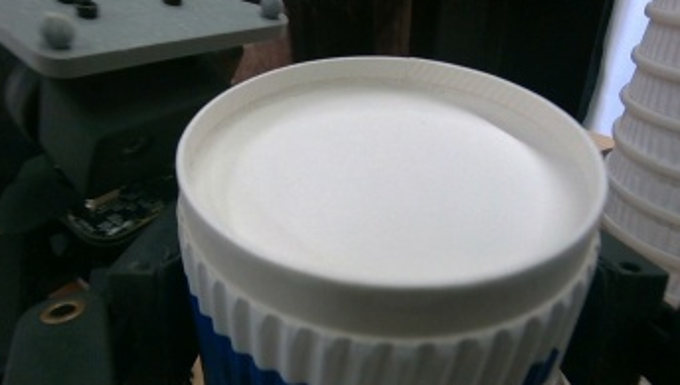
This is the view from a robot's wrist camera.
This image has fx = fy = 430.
Would you say the surface at (48, 190) sits under 5.7 centimetres away from the camera? Answer: No.
camera distance: the surface at (613, 0) less than the surface at (283, 287)? Answer: No.
Depth order question: does the surface at (58, 374) come after the surface at (182, 60) going away from the camera? Answer: No.
Can you tell if the surface at (109, 85) is closer to the camera than the surface at (657, 376)? Answer: No.
What's the 3D distance the surface at (613, 0) to the surface at (283, 287) (cm)? Answer: 161
Find the distance between the surface at (48, 190) and the surface at (109, 85). Use cm. Answer: 4
how far apart the surface at (182, 60) and the surface at (58, 374)
Use cm. Answer: 7
